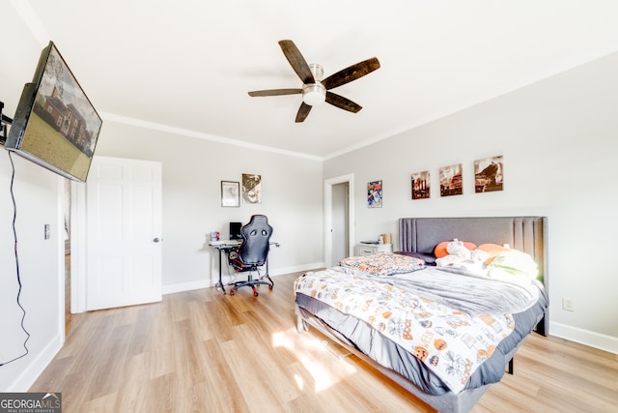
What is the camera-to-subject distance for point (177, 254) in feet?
12.1

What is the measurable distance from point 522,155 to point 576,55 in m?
0.93

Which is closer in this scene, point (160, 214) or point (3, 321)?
point (3, 321)

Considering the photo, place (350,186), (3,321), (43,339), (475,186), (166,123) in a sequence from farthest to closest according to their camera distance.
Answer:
(350,186) → (166,123) → (475,186) → (43,339) → (3,321)

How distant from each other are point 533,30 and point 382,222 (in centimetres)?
276

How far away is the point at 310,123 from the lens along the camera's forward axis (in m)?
3.55

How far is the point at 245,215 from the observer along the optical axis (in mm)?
4336

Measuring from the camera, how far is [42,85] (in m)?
1.14

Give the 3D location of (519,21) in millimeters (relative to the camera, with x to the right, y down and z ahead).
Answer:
(1610, -1413, 1742)

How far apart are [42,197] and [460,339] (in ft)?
10.2

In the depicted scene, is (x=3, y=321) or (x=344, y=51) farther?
(x=344, y=51)

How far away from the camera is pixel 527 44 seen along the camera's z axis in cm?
198

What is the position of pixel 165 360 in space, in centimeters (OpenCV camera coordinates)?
(-121, 130, 192)

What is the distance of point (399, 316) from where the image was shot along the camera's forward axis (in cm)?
137

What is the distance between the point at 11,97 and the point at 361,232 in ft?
14.1

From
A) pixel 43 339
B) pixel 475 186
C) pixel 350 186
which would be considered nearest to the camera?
pixel 43 339

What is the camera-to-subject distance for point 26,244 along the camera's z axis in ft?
5.30

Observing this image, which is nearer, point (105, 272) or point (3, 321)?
point (3, 321)

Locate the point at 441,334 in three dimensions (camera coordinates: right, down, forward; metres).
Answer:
(0.70, 0.67, 1.20)

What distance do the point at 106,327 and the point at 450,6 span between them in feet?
14.3

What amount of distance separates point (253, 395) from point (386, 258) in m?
1.84

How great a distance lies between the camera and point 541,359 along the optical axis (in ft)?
6.20

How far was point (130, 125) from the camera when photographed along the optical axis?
3383 millimetres
